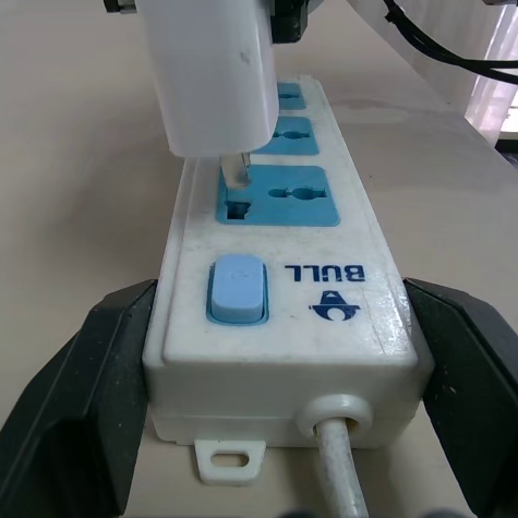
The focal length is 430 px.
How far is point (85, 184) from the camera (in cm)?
17.3
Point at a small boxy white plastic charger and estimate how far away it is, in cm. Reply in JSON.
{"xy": [209, 72], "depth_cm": 7.9}
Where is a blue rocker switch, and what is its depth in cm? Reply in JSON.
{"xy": [237, 289], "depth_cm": 9.0}
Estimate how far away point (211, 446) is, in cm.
8.9
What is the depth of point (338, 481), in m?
0.08
